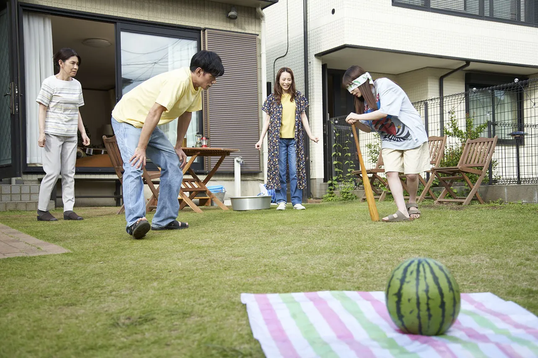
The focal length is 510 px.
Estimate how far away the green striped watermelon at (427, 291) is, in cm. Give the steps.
Edges: (422, 257), (422, 335)
Physical size ≈ 23.1 cm
Size in pixels = 335 - 257 = 78 px
Depth = focal length · physical size / size in pixels = 510 · 23.1 / 78 = 151.0 cm
